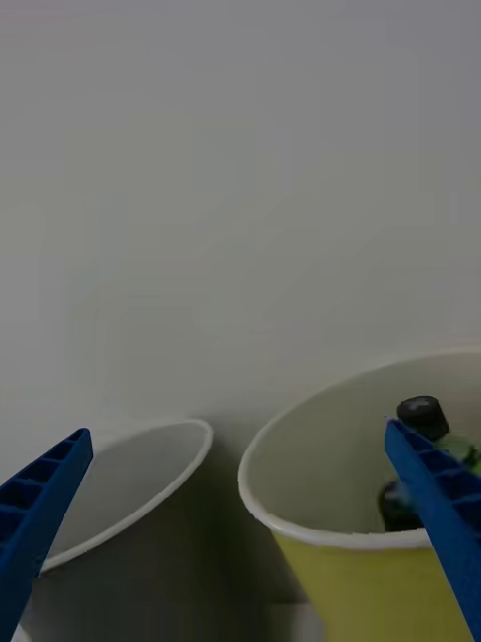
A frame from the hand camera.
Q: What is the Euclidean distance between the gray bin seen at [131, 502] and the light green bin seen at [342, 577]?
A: 11.1in
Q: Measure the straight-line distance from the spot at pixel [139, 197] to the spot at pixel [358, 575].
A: 12.6in
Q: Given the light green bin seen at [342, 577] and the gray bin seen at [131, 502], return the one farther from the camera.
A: the gray bin
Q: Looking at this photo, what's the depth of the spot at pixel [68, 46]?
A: 13.6in
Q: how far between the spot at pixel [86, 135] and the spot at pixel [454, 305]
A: 13.6in
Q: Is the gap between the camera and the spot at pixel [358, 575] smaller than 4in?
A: no
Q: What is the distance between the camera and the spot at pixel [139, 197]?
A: 13.9in
